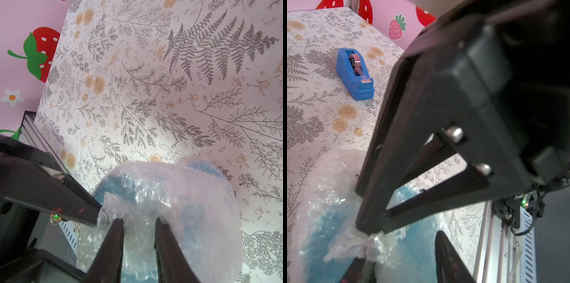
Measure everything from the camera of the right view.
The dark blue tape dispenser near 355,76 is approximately 6.5 centimetres in width.
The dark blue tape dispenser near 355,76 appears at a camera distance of 35.2 centimetres.
